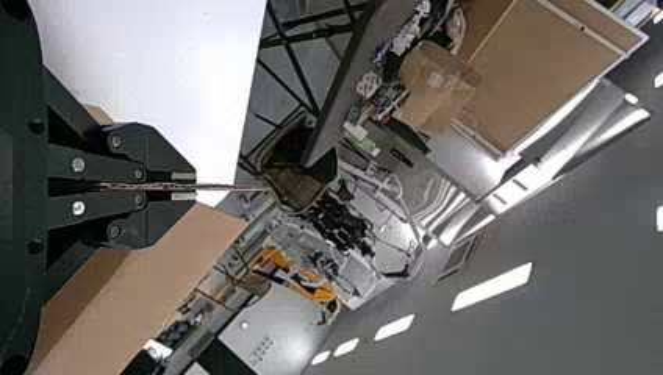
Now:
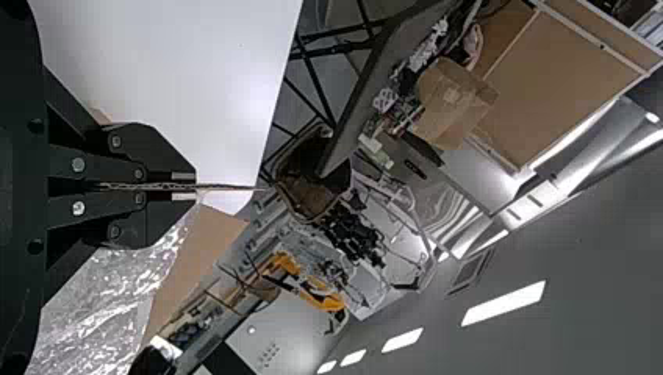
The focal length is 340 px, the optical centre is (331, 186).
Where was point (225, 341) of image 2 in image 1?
[218, 337]
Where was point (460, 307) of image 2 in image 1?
[450, 292]
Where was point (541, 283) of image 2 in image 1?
[528, 265]
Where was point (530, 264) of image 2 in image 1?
[518, 247]
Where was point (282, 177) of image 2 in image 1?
[267, 169]
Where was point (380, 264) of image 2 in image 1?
[370, 254]
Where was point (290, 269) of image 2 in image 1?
[280, 262]
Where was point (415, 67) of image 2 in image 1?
[398, 51]
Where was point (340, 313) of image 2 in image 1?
[331, 304]
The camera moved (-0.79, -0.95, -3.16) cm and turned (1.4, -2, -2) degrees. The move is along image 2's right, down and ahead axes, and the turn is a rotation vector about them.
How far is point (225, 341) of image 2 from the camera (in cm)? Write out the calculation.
Same point in image 1: (218, 337)
Lens distortion: small
With the camera's turn undone = (218, 337) rotated by (-1.4, 2, 2) degrees = (225, 341)
Shift in x = 225 - 225 = 0 px, too small to triangulate
Depth by eye ≈ 909.9 cm
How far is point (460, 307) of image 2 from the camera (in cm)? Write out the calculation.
Same point in image 1: (450, 292)
Lens distortion: small
With the camera's turn undone = (450, 292) rotated by (-1.4, 2, 2) degrees = (461, 307)
Shift in x = 461 - 460 = 1 px, too small to triangulate
Depth by eye ≈ 460.7 cm
